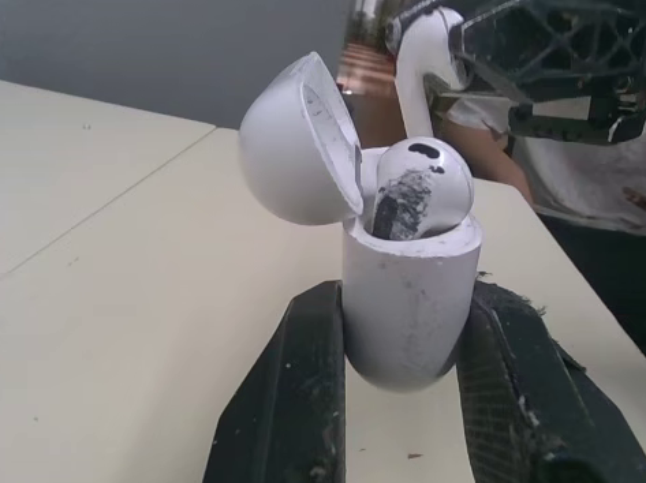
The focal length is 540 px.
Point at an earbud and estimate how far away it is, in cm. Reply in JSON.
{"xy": [424, 176], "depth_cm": 7.7}
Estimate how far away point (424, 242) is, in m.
0.07
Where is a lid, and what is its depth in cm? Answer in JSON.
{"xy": [298, 138], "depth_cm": 6.9}
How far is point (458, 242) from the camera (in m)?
0.08
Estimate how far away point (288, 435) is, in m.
0.06
